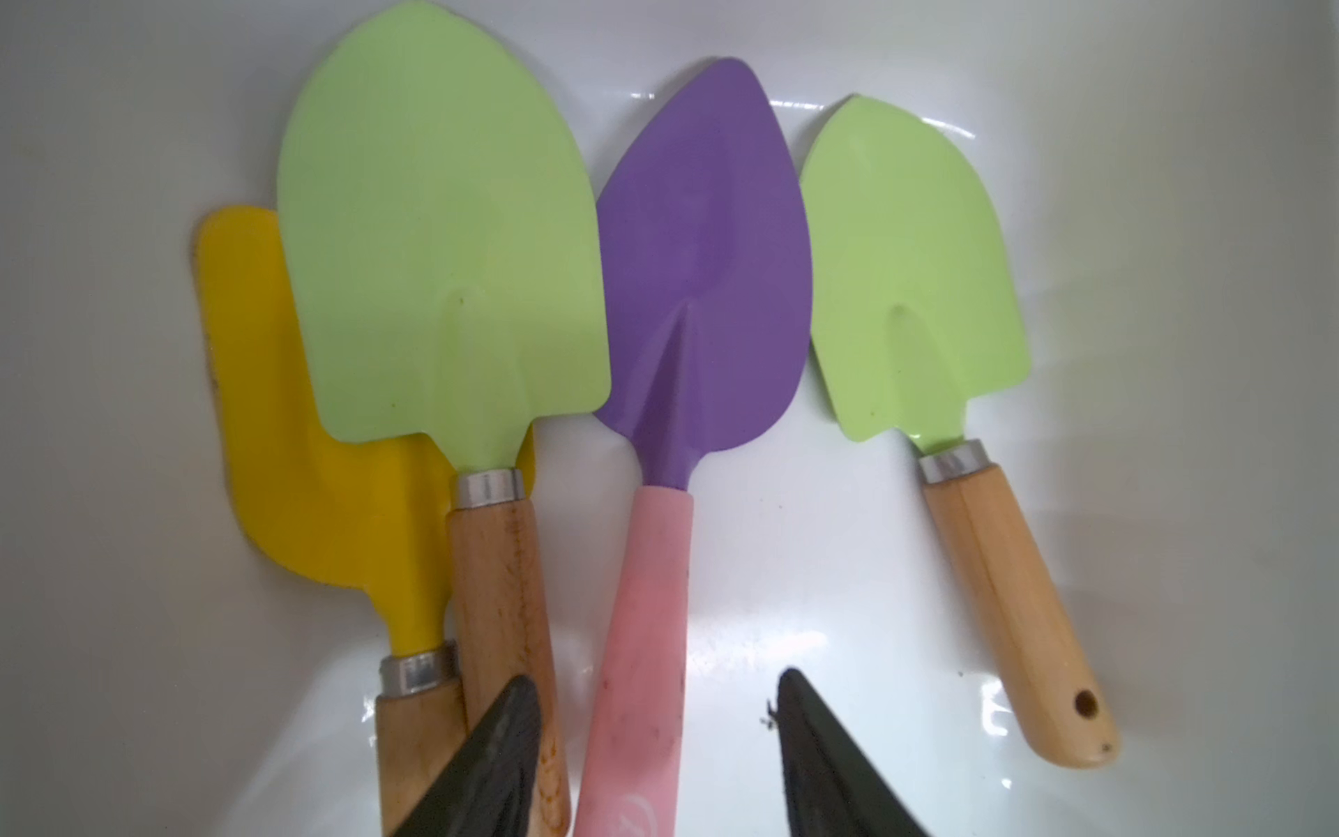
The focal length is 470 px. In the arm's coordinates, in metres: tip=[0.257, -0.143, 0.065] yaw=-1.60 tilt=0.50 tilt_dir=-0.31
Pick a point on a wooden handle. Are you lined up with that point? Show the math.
Wooden handle: pixel (505, 600)
Spot straight below the gripper: (645, 644)
Offset right in the image ≈ -0.034 m
Offset up in the image ≈ 0.012 m
Image right, in the arm's axes = (cos(yaw), sin(yaw)) = (cos(-1.60), sin(-1.60)) = (-0.029, -1.000)
Image up, in the arm's axes = (-sin(yaw), cos(yaw)) = (1.000, -0.029)
Move = offset right · image right + offset up · image up = -0.034 · (-0.029, -1.000) + 0.012 · (1.000, -0.029) = (0.013, 0.034) m
Goal = tip + move = (0.257, -0.143) + (0.013, 0.034) = (0.270, -0.109) m
Length of the move = √(0.013² + 0.034²) = 0.036 m
Lined up (within 0.02 m)? 0.036 ≥ 0.02, so no
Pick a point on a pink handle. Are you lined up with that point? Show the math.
Pink handle: pixel (651, 614)
Spot straight below the gripper: (645, 644)
Offset right in the image ≈ 0.002 m
Offset up in the image ≈ 0.006 m
Image right, in the arm's axes = (cos(yaw), sin(yaw)) = (cos(-1.60), sin(-1.60)) = (-0.029, -1.000)
Image up, in the arm's axes = (-sin(yaw), cos(yaw)) = (1.000, -0.029)
Move = offset right · image right + offset up · image up = 0.002 · (-0.029, -1.000) + 0.006 · (1.000, -0.029) = (0.006, -0.002) m
Goal = tip + move = (0.257, -0.143) + (0.006, -0.002) = (0.263, -0.145) m
Length of the move = √(0.006² + (-0.002)²) = 0.006 m
Lined up (within 0.02 m)? 0.006 < 0.02, so yes
